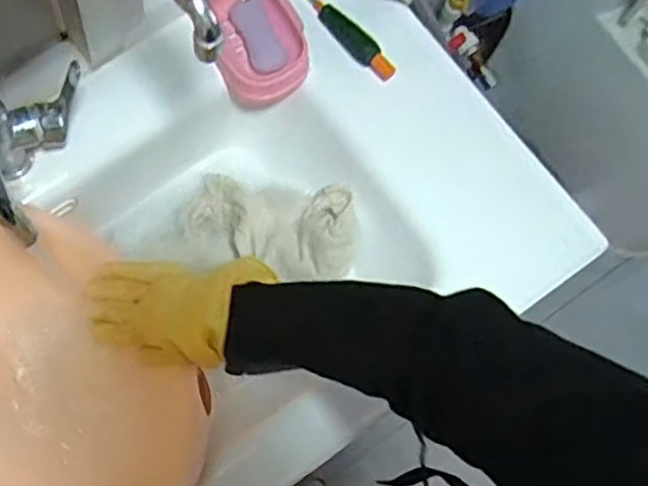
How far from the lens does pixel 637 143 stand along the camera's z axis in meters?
1.44

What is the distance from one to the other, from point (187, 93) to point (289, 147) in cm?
13.4

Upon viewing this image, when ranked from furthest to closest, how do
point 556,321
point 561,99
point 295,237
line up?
point 556,321
point 561,99
point 295,237

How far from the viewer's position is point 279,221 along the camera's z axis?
80.6 centimetres

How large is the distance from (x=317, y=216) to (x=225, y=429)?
0.27m

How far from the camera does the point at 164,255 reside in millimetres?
814

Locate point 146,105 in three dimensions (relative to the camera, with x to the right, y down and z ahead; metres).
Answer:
(-0.203, -0.150, 0.752)

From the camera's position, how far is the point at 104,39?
69.8 centimetres

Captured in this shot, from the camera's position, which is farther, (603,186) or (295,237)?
(603,186)

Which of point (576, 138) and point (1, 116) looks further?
point (576, 138)

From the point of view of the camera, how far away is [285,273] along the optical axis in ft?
2.65

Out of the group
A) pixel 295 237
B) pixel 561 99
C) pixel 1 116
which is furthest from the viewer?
pixel 561 99

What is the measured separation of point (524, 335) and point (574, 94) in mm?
1182

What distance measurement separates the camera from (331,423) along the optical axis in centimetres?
61.7

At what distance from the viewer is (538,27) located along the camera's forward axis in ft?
4.80

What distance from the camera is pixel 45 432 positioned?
0.62m

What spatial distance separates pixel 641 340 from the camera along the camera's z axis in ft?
5.81

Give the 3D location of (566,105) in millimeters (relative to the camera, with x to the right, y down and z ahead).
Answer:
(465, -260, 1526)

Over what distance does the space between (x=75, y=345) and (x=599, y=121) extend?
117.4 cm

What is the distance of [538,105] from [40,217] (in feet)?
3.93

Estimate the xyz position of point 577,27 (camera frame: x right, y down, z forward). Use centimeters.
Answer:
(43.5, -37.2, 139.8)

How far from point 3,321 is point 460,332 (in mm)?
464
